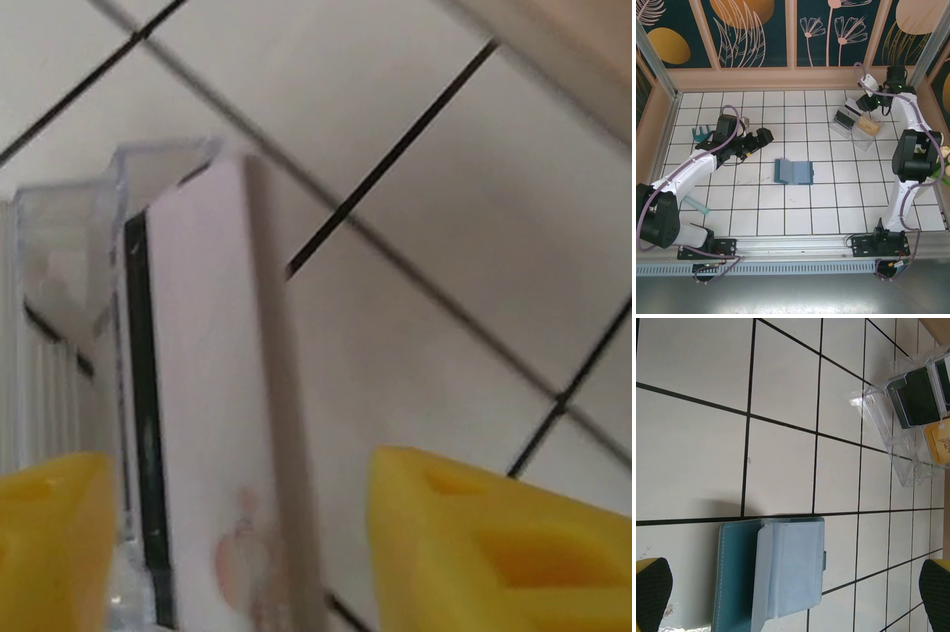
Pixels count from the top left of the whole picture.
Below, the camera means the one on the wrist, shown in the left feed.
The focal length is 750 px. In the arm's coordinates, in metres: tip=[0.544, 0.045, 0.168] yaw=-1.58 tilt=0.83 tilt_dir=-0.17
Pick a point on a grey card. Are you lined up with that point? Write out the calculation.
Grey card: at (216, 361)
Spot straight below the gripper: (198, 491)
Offset right in the picture ≈ 0.003 m
Offset up in the picture ≈ 0.023 m
Picture right, in the arm's axes = (cos(yaw), sin(yaw)) = (cos(-1.58), sin(-1.58)) = (-0.009, -1.000)
Picture up, in the arm's axes = (-sin(yaw), cos(yaw)) = (1.000, -0.009)
Move = offset right · picture right + offset up · picture up = 0.003 · (-0.009, -1.000) + 0.023 · (1.000, -0.009) = (0.023, -0.003) m
Target = tip + move = (0.544, 0.045) + (0.023, -0.003) = (0.567, 0.042) m
Distance to move = √(0.023² + (-0.003)²) = 0.023 m
Lined up (within 0.02 m)? 0.023 ≥ 0.02, so no
